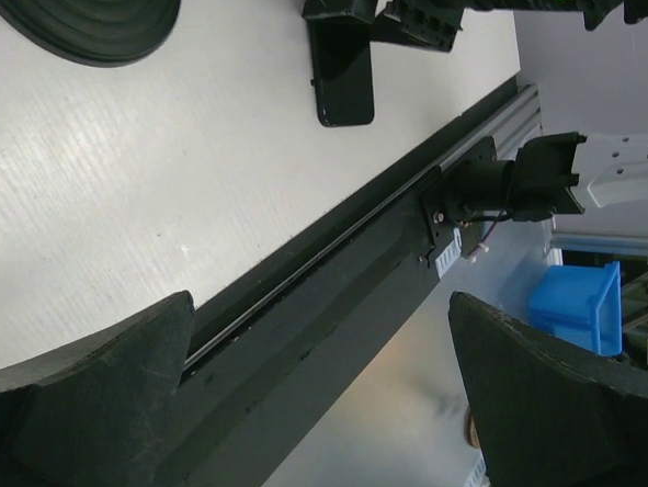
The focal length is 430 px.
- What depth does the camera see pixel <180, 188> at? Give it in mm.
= 294
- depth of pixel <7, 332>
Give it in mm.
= 229
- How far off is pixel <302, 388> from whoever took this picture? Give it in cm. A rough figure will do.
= 38
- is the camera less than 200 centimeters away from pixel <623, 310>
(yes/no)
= No
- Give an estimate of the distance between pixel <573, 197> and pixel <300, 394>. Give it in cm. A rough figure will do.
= 33
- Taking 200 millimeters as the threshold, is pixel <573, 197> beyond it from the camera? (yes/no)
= Yes
